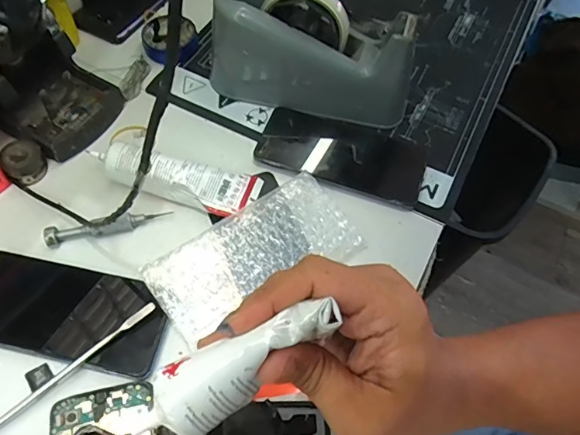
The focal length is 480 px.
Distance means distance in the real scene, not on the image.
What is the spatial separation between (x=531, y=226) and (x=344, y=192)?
43.36 inches

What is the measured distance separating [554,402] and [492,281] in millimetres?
1083

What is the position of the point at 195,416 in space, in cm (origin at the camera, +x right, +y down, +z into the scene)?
(-4.1, 8.7, 20.7)

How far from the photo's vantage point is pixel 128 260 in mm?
407

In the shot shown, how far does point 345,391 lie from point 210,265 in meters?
0.193

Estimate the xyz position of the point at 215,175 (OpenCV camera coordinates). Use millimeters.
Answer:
(-69, -38, 433)

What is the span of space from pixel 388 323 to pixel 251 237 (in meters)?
0.201

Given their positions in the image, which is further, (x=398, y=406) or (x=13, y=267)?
(x=13, y=267)

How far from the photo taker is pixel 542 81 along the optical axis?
113.7cm

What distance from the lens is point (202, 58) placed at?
53.6cm

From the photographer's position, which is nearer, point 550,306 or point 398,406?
point 398,406

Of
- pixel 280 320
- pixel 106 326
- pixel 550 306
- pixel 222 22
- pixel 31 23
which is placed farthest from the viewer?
pixel 550 306

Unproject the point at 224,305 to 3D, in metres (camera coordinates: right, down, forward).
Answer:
(-0.053, 0.071, 0.380)

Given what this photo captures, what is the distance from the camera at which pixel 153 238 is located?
417 mm

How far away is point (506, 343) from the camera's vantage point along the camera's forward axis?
0.304 meters

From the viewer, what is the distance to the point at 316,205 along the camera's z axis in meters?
0.430

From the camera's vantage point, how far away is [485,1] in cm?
62.5

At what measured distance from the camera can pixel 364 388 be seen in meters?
0.225

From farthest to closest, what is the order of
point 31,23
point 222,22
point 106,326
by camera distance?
point 106,326, point 222,22, point 31,23

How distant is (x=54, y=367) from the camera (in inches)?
14.02

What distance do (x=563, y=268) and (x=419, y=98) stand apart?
1063 mm

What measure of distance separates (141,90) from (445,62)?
1.150 feet
